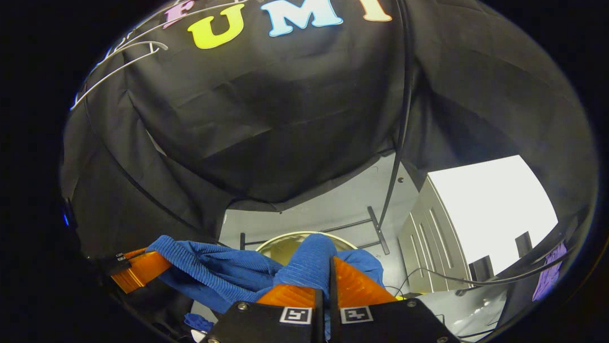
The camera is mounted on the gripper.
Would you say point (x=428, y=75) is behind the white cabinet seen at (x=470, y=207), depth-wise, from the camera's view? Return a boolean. true
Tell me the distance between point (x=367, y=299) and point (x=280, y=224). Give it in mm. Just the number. 1149
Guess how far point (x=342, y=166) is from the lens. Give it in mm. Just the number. 1272
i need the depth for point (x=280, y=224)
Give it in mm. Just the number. 1157
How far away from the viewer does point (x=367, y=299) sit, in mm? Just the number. 72
